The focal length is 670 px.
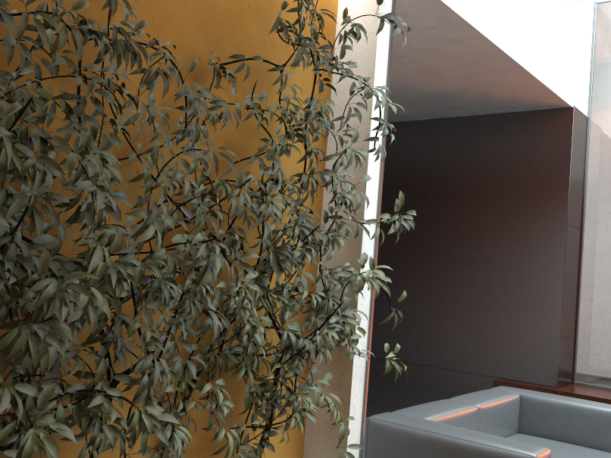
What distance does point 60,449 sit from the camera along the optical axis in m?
2.22

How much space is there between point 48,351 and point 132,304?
85cm

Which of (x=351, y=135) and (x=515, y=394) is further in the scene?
(x=515, y=394)

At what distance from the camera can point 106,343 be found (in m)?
2.09

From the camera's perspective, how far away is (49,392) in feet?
5.37

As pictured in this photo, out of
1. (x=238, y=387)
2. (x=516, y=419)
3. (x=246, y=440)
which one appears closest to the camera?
(x=246, y=440)

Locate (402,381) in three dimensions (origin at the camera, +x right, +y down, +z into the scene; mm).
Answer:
(947, 1485, 6577)

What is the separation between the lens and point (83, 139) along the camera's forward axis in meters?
1.86

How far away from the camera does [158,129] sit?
226 cm

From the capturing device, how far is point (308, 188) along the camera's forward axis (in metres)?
3.30

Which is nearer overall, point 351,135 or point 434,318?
point 351,135

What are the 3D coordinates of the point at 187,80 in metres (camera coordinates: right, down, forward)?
(-0.47, -0.59, 2.65)

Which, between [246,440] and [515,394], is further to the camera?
[515,394]

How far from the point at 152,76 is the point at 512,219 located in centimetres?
464

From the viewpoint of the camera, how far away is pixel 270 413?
9.16ft

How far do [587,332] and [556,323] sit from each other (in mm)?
503

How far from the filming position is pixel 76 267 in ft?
6.05

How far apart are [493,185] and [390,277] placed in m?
1.34

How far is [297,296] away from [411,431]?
0.96 metres

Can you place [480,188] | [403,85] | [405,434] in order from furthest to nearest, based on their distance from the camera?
[480,188] > [403,85] > [405,434]

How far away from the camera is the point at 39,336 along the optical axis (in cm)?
173

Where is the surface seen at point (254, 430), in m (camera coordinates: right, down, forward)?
(-0.21, 0.82, 2.71)

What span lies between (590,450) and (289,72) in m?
3.29
